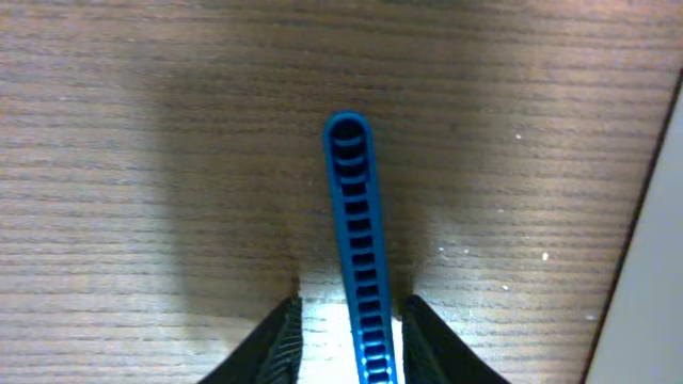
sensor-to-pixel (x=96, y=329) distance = 94 mm
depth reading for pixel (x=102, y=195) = 85 mm
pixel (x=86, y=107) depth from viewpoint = 80 mm
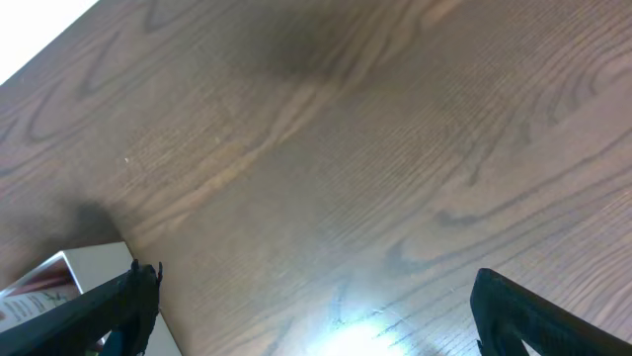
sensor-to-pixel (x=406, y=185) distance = 373 mm
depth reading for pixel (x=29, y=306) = 337 mm
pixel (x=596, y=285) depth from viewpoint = 331 mm
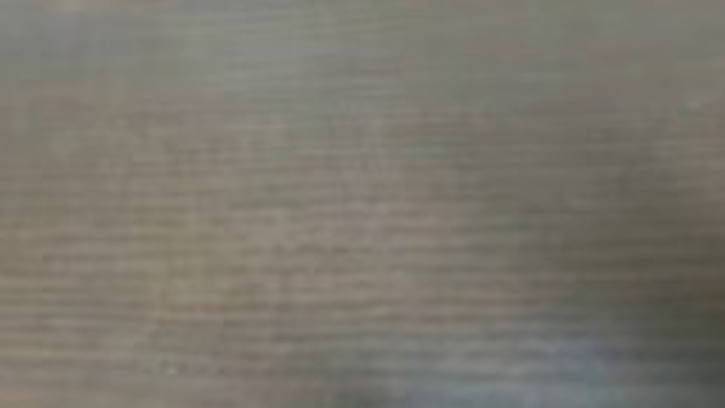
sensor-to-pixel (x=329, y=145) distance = 263 mm
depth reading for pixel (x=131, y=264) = 246 mm
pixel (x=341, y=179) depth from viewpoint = 255 mm
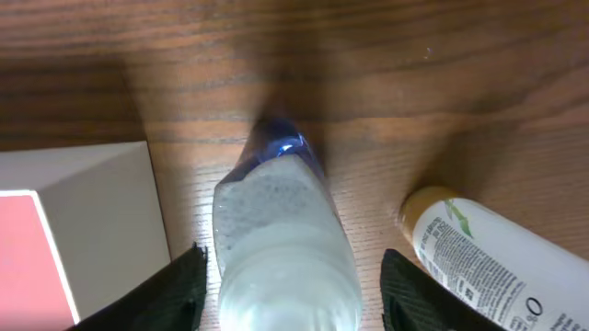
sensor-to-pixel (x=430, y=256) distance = 167 mm
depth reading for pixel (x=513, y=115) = 196 mm
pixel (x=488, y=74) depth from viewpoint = 189 mm
